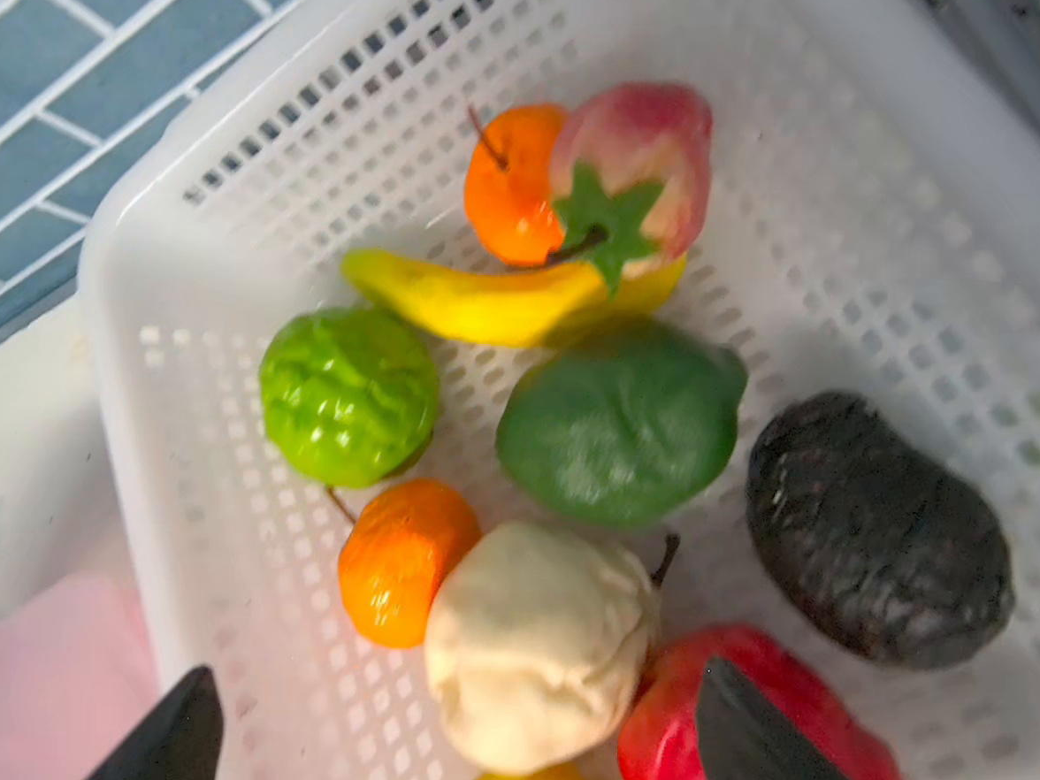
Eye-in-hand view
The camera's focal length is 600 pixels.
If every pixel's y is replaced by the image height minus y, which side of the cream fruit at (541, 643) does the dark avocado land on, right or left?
right

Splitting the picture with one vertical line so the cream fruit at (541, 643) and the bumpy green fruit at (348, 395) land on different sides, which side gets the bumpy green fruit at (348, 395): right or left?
left

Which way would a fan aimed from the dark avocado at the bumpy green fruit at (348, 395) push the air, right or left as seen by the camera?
left

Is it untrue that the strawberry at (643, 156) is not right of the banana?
yes

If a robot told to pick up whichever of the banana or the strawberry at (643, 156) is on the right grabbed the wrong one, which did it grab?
the banana

